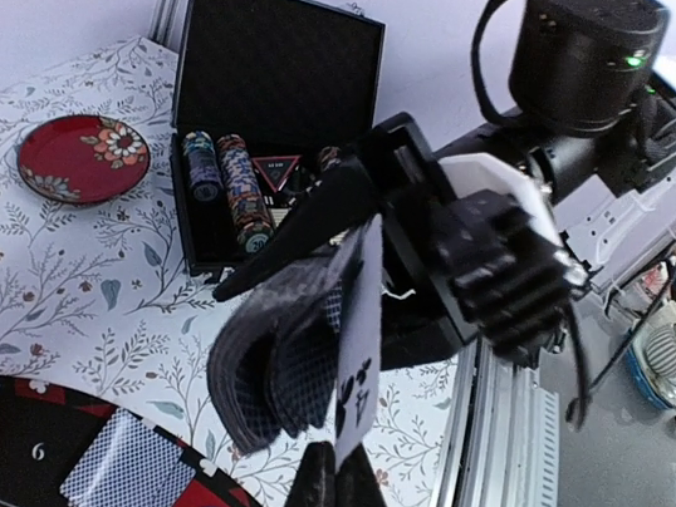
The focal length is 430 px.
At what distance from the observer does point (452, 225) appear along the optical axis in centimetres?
9.9

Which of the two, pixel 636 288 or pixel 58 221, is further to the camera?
pixel 636 288

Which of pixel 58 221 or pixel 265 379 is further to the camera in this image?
pixel 58 221

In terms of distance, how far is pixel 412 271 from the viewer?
0.552ft

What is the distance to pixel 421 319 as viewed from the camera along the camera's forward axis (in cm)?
16.8

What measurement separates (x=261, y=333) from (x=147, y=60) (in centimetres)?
67.6

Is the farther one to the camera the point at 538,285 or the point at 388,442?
the point at 388,442

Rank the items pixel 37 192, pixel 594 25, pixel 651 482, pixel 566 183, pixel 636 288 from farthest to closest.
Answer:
1. pixel 636 288
2. pixel 651 482
3. pixel 37 192
4. pixel 566 183
5. pixel 594 25

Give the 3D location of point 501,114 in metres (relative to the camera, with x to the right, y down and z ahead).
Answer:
(0.079, -0.066, 0.188)

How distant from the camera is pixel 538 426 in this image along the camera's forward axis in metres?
0.47

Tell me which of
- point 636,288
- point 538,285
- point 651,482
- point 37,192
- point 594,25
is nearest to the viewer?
point 538,285

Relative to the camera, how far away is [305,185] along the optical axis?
0.55 m

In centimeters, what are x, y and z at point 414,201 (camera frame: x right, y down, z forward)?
(2.9, -2.0, 15.8)

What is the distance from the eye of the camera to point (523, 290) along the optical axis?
84mm

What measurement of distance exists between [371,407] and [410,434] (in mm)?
345

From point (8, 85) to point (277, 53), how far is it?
389 mm

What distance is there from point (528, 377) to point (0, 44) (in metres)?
0.82

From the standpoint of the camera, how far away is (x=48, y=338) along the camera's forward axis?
0.979 ft

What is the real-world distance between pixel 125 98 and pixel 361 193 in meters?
0.53

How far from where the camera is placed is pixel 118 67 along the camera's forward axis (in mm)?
573

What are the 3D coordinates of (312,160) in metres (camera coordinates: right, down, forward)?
(-0.035, -0.128, 0.577)

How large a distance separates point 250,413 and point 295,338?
0.03 m

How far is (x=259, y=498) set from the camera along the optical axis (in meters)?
0.30
